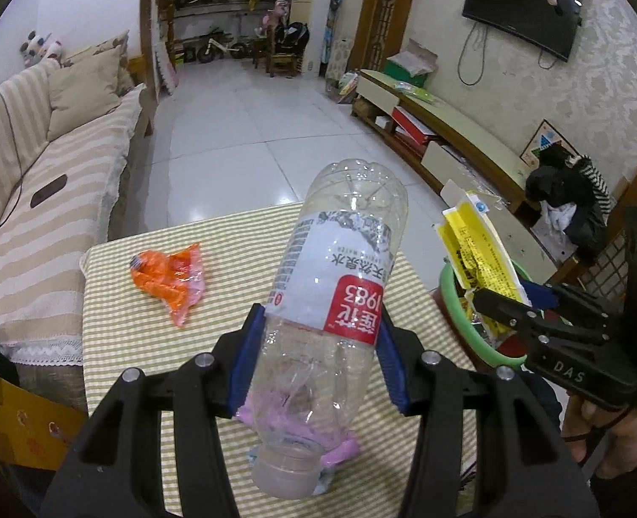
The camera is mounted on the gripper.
If you stretched a string from the spot at pixel (477, 307) straight to the spot at pixel (150, 352), how long would it be in cm? 35.9
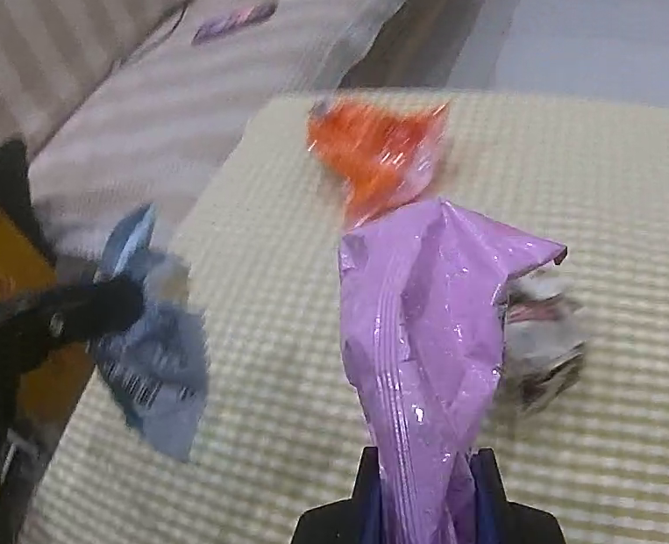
If you stretched a string from the spot at pixel (100, 49) straight to the spot at pixel (574, 36), how long would it be in cm? 123.3
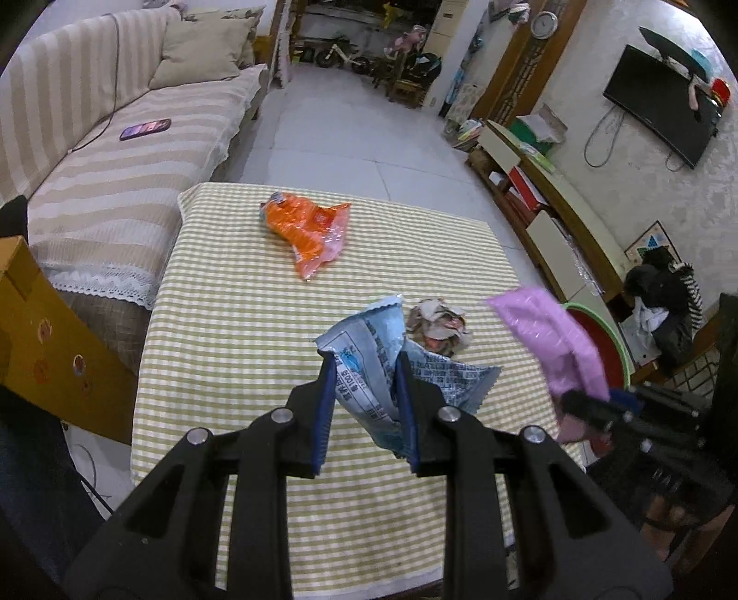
If you stretched a string from the spot at pixel (422, 416) straight to the spot at pixel (190, 364), how long would it be in cm? 23.9
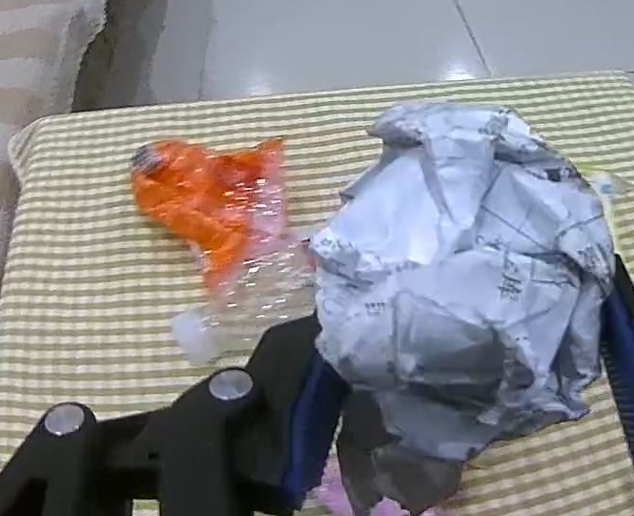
If you stretched a string from the spot at pixel (523, 255) straight to the spot at pixel (626, 188), how long would it be in cm? 37.8
